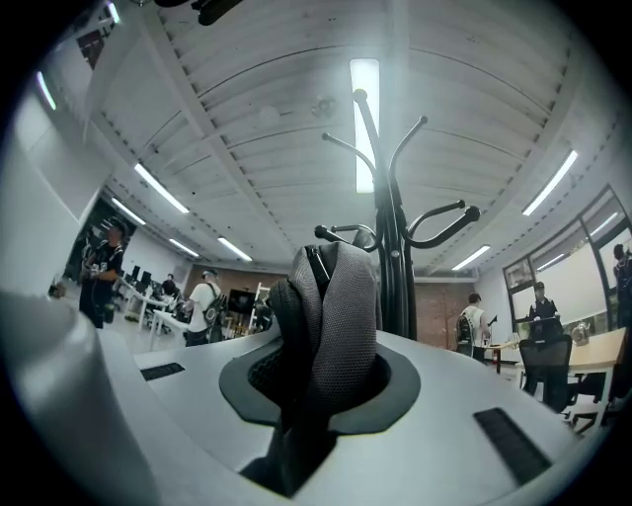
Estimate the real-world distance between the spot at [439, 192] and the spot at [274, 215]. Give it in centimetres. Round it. Somewhere around 265 cm.
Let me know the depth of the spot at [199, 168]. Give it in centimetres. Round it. Maybe 166 cm.
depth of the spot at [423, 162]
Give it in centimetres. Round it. It's 133 cm away.
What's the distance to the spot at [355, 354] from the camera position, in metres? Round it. Depth: 0.07 m.
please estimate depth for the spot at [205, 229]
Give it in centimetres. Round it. The camera is 305 cm from the spot at [205, 229].
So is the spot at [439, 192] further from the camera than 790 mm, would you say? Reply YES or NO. YES
